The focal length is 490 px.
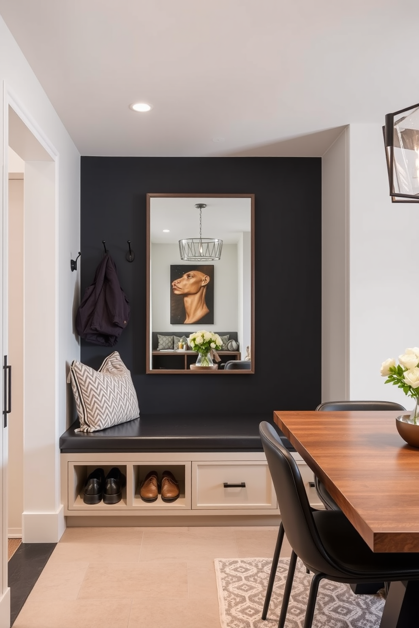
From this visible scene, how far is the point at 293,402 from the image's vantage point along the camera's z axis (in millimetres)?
3750

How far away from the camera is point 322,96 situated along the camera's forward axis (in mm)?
2729

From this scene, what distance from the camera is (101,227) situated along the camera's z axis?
372 cm

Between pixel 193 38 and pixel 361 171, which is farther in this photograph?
pixel 361 171

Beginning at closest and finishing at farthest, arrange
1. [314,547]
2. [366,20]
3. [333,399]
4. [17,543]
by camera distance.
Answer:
1. [314,547]
2. [366,20]
3. [17,543]
4. [333,399]

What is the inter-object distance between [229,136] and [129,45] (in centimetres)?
120

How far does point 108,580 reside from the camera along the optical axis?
8.05 ft

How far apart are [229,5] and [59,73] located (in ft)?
3.26

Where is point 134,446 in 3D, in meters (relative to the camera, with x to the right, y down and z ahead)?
(-0.46, 0.82, 3.04)

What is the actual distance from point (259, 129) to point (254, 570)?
8.55 ft

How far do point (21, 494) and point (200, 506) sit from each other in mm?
1102

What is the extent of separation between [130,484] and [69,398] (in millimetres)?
708

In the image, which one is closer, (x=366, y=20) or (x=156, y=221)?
(x=366, y=20)

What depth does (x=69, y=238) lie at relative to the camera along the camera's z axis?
3322mm

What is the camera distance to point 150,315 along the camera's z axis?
3686 mm

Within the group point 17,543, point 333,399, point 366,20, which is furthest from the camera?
point 333,399

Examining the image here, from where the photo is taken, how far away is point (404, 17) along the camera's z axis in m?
2.00

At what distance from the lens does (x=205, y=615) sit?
7.09 feet

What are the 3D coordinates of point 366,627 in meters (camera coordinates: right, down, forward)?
(0.66, 1.31, 2.05)

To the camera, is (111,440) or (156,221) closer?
(111,440)

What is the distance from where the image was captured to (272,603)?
87.3 inches

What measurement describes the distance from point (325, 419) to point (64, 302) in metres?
1.86

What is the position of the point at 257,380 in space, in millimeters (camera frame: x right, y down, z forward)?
(366, 508, 3754)
